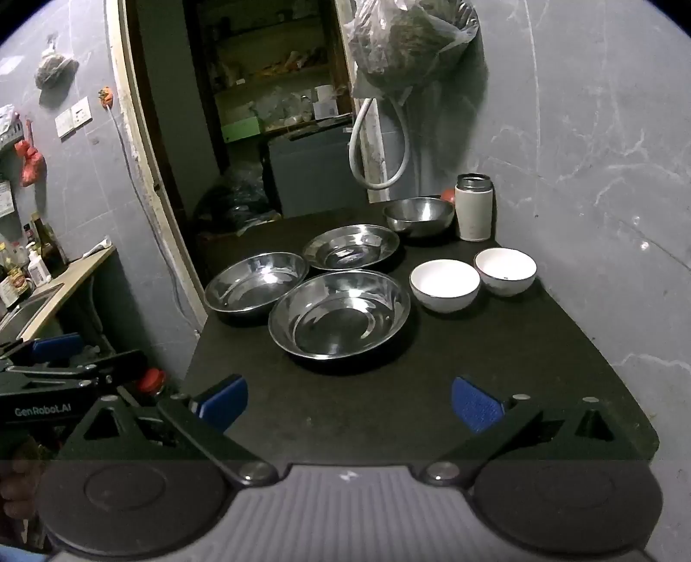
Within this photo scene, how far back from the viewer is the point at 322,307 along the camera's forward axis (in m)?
0.422

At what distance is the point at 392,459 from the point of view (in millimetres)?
245

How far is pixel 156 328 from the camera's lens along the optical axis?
117.1cm

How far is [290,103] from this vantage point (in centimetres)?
184.6

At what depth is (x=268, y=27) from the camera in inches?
59.30

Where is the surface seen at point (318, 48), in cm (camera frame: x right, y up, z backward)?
(-22.8, 163.7, -164.2)

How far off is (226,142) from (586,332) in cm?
219.0

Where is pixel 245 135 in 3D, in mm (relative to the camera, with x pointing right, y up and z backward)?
(-706, 1062, -1837)

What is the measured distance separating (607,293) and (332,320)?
33.4cm

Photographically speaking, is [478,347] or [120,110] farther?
[120,110]

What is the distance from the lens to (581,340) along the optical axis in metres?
0.306

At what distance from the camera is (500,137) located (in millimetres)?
420

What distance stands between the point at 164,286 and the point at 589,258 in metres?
1.259

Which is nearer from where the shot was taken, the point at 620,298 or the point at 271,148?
the point at 620,298

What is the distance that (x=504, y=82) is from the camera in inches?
13.72

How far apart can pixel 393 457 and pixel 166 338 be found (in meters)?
1.271

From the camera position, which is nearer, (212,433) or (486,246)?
(212,433)

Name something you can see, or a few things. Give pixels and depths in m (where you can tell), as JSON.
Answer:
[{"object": "white flask", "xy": [475, 207], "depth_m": 0.497}, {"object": "counter", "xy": [64, 276]}, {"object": "deeper steel bowl", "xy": [418, 216]}]
